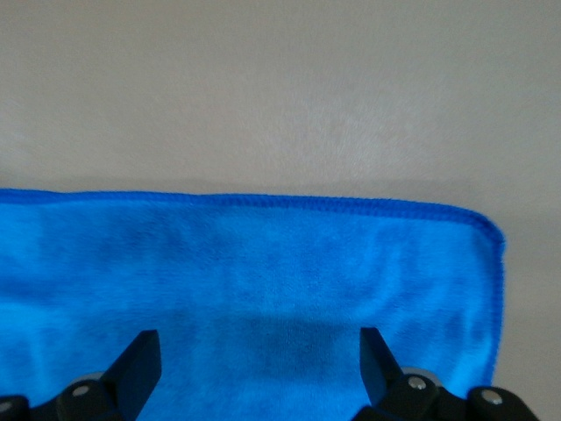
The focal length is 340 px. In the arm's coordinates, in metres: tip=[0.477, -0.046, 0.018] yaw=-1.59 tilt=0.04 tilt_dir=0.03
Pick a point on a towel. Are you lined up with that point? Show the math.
Towel: pixel (255, 280)
Going straight down, the gripper lands at: (262, 322)
Error right in the picture ≈ -0.002 m
Error up in the picture ≈ 0.023 m
Picture right, in the arm's axes = (cos(yaw), sin(yaw)) = (cos(-1.59), sin(-1.59)) = (-0.019, -1.000)
Picture up, in the arm's axes = (-sin(yaw), cos(yaw)) = (1.000, -0.019)
Move = error right × picture right + error up × picture up = -0.002 × (-0.019, -1.000) + 0.023 × (1.000, -0.019) = (0.023, 0.002) m
Goal = tip + move = (0.477, -0.046) + (0.023, 0.002) = (0.500, -0.044) m
Length of the move = √(0.023² + 0.002²) = 0.023 m
Lined up (within 0.02 m)? 0.023 ≥ 0.02, so no
